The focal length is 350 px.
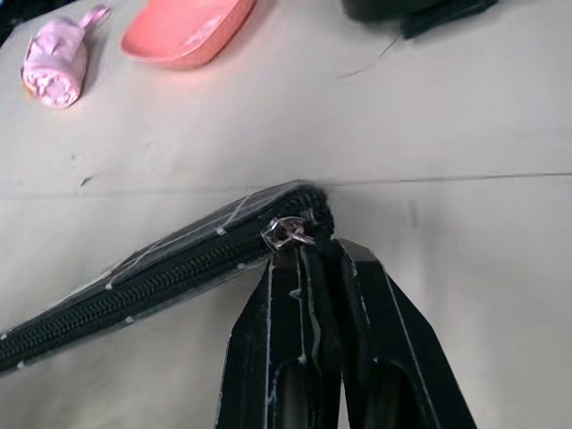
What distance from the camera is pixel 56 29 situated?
0.422 metres

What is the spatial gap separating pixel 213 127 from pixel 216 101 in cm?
2.9

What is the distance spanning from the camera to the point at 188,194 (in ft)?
0.861

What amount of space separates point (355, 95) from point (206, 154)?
0.118 m

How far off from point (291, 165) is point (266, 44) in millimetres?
141

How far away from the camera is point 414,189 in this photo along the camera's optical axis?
18.8 centimetres

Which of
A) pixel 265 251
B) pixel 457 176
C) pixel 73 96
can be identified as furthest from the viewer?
pixel 73 96

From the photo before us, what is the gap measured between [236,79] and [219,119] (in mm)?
42

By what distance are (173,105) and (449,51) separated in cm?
22.8

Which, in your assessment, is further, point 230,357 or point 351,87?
point 351,87

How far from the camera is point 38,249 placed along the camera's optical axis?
0.306 meters

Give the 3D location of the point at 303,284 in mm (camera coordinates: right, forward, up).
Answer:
(4, 71, -14)

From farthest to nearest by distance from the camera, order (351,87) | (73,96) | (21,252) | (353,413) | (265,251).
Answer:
(73,96) → (21,252) → (351,87) → (265,251) → (353,413)

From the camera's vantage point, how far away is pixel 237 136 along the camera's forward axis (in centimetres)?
26.9

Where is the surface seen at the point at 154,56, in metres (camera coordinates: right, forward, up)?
(-0.128, 0.356, 0.161)

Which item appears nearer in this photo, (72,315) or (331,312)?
(331,312)

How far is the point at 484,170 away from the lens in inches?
7.02

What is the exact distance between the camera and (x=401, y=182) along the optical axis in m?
0.193

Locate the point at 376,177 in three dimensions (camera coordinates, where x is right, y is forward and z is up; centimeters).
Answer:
(5.4, 20.1, 2.2)

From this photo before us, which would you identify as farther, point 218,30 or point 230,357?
point 218,30

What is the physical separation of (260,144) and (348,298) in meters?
0.200

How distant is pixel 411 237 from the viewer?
17.8 centimetres

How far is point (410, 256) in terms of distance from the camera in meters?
0.174
